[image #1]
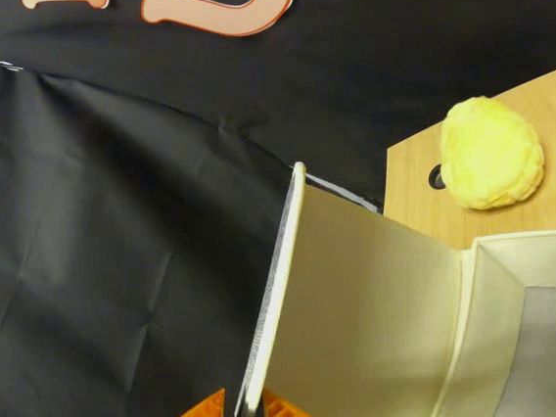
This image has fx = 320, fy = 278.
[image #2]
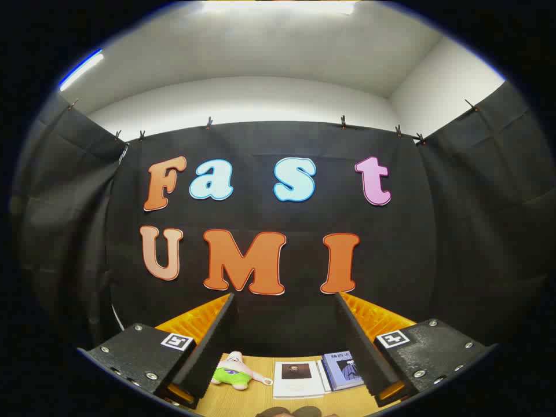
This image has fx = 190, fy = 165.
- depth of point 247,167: 907 mm
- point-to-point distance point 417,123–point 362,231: 1673 mm
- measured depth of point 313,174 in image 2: 875 mm
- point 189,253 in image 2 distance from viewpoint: 815 mm
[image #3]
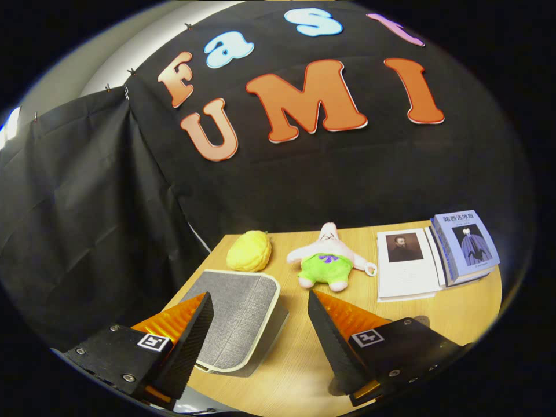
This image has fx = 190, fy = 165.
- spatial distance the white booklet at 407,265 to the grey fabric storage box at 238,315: 462 mm
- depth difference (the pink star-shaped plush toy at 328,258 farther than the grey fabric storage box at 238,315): 166 mm
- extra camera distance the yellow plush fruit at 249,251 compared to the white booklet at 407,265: 187 mm
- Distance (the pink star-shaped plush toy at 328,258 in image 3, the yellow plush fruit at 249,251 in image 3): 269 mm
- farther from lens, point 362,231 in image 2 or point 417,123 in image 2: Point 417,123 in image 2
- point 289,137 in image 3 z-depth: 667 mm
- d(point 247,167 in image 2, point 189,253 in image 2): 552 mm
